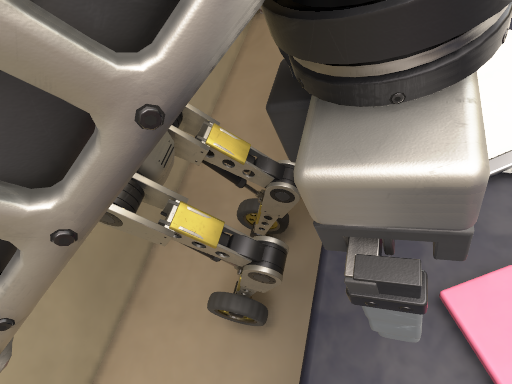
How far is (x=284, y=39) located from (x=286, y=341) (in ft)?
3.787

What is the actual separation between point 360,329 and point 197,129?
0.673 meters

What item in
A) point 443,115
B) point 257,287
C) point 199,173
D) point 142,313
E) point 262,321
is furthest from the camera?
point 199,173

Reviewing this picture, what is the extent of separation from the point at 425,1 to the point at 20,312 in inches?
5.02

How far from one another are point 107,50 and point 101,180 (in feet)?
0.090

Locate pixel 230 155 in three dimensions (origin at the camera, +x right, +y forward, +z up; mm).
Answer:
(-65, 836, 93)

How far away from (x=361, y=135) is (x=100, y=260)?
142.3 centimetres

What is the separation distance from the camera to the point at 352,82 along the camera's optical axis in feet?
0.294

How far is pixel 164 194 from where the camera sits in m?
0.723

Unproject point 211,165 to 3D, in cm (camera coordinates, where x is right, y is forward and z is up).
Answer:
(-12.7, 93.3, 7.5)

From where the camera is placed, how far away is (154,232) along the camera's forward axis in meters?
0.696

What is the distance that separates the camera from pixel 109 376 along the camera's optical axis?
4.183 ft

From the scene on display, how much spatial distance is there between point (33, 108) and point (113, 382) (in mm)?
1490

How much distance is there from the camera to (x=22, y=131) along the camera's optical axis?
67 mm

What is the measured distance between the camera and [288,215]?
1270mm

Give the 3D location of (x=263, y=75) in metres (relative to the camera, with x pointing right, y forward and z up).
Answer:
(0.047, 2.049, 0.727)

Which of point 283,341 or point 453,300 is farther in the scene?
point 283,341

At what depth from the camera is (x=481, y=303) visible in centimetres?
32.3

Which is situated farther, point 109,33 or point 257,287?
point 257,287

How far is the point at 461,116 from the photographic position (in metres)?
0.081

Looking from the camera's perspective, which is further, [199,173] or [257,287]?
[199,173]

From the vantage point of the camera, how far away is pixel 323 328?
37.9 centimetres

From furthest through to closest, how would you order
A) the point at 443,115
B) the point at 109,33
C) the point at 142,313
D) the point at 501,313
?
1. the point at 142,313
2. the point at 501,313
3. the point at 443,115
4. the point at 109,33
